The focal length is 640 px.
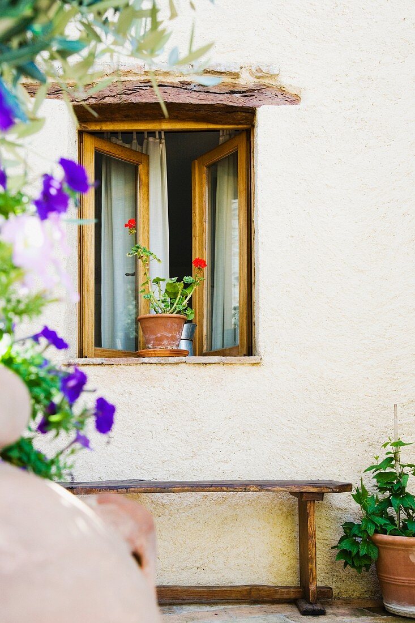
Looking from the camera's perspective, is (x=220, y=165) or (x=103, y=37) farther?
(x=220, y=165)

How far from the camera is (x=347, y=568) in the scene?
3.68m

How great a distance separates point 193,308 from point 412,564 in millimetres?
2069

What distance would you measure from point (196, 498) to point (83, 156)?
7.44ft

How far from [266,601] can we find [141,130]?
298 centimetres

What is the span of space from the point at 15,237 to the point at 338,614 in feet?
10.3

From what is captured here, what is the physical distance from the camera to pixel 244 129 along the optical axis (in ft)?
13.9

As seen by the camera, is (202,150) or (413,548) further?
(202,150)

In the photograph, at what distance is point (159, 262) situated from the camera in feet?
13.4

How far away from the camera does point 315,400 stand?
3768 millimetres

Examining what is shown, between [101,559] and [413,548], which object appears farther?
[413,548]

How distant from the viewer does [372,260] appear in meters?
3.89

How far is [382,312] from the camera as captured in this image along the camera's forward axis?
384cm

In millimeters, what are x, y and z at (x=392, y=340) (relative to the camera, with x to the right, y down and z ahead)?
(1100, 174, 3816)

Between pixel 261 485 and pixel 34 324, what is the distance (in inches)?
64.3

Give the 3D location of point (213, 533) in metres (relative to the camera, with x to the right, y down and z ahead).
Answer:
(0.04, 1.28, 3.68)

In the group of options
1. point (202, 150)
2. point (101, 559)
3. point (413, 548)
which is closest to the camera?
point (101, 559)

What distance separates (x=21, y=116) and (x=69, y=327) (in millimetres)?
2893

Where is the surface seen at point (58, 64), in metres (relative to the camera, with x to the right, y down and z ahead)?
(-0.90, -1.49, 3.85)

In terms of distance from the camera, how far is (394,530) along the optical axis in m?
3.41

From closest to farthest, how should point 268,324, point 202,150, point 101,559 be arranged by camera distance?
point 101,559 → point 268,324 → point 202,150

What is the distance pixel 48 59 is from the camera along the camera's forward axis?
1.31m

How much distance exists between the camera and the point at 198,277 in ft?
14.0
